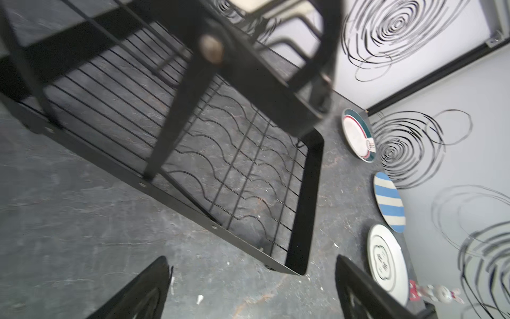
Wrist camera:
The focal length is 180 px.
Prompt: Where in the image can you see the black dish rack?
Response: (220, 154)

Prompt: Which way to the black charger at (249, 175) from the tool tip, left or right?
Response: no black charger in this image

